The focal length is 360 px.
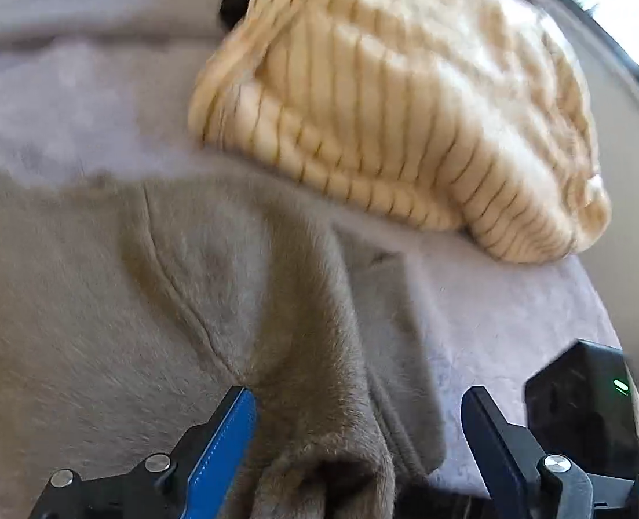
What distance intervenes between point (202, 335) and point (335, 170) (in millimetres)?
147

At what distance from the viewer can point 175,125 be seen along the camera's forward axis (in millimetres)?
236

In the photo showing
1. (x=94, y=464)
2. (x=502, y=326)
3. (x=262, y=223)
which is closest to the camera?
(x=94, y=464)

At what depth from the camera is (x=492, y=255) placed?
317 millimetres

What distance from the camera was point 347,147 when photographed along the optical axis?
0.248 meters

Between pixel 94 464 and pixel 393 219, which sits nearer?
pixel 94 464

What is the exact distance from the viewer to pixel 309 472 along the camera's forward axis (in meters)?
0.137

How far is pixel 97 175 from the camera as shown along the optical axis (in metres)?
0.190

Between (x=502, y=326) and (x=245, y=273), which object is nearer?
(x=245, y=273)

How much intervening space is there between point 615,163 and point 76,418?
3.256 ft

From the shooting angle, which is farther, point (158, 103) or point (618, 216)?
point (618, 216)

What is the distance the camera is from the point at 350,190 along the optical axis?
0.846 feet

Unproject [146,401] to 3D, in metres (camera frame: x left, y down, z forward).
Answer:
(0.086, 0.066, 0.148)

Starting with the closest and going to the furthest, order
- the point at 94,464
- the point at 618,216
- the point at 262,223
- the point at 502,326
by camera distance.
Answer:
the point at 94,464, the point at 262,223, the point at 502,326, the point at 618,216

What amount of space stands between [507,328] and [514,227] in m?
0.091

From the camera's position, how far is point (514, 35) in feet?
0.866

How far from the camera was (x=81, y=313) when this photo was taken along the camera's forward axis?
5.90 inches

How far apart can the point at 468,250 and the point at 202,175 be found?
0.774 feet

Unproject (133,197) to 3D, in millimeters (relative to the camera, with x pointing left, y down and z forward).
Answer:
(109, -38, 186)

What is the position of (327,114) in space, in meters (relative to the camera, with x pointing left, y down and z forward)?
(-0.004, -0.101, 0.235)

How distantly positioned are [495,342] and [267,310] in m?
0.195

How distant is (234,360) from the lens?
0.177 m

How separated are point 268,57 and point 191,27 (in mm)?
171
